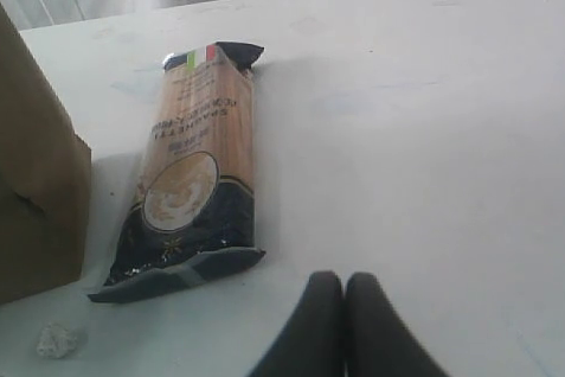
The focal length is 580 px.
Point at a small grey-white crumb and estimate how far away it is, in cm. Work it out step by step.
Pixel: (57, 342)
Opposite edges: (53, 358), (62, 326)
Span in the image = √((62 - 53)² + (358 - 326)²) = 33 px
True span ≈ 1.8 cm
Depth = focal length · true span / span in the image = 580 · 1.8 / 33 = 31.6 cm
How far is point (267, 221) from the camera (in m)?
0.391
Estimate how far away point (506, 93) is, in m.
0.457
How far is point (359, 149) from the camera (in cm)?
43.4
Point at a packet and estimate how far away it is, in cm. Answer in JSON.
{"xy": [186, 235], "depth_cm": 35.0}
